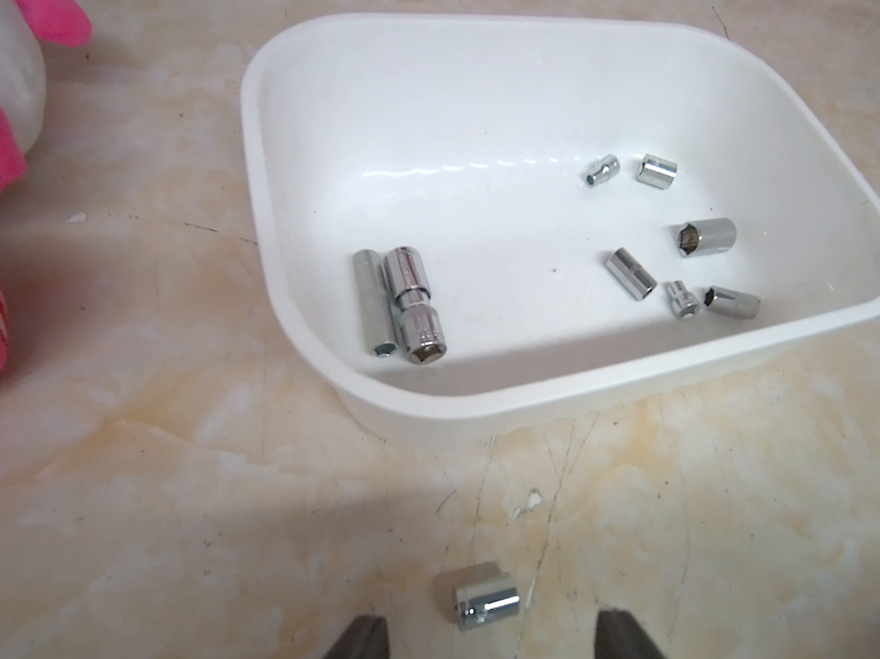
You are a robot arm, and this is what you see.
Sliding the small stepped chrome socket at 405,273 away from the short socket at 706,237? Push it left or right, as the camera sees it? -> left
If the arm is centered on the small stepped chrome socket at 405,273 and needs to be centered on the short socket at 706,237, does it move right or left in the camera view? -> right
